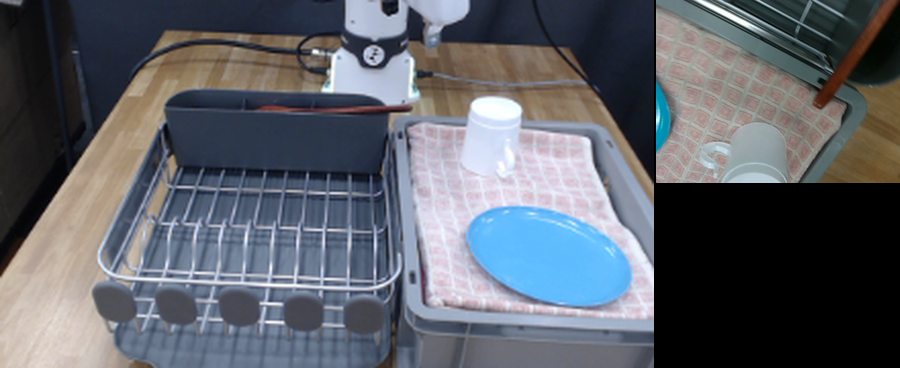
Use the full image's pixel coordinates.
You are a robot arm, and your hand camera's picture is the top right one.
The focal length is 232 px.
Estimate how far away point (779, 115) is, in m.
0.279
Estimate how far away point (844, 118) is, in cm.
26.1
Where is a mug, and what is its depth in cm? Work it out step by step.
Position in the image: (755, 152)
Endpoints: (701, 152), (786, 152)
Size in pixels = 786 − 701 = 85 px
Real size ≈ 9.4 cm
Depth = focal length × real size / size in pixels = 232 × 9.4 / 85 = 25.7 cm
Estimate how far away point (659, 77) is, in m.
0.255
